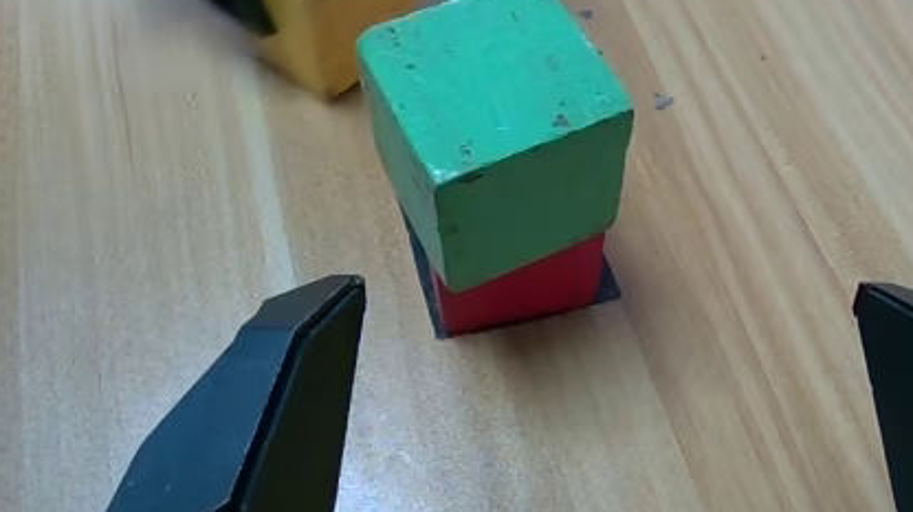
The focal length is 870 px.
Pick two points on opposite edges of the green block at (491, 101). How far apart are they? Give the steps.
Real size ≈ 5.4 cm
Edges: (449, 0), (555, 251)
Size in pixels = √((555 − 449)² + (251 − 0)²) = 272 px
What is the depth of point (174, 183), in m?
0.243
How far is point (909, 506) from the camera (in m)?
0.110
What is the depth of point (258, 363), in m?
0.096
